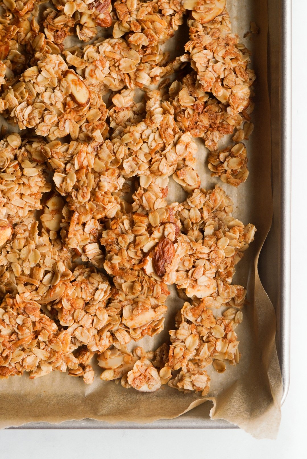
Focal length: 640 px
Prompt: More than 0.9 inches wide: is that true of the toasted almond slice at <78, 88>?
a. No b. Yes
Response: a.

Prompt: The toasted almond slice at <78, 88>: how long?
a. 0.9 inches b. 1.3 inches
Response: a.

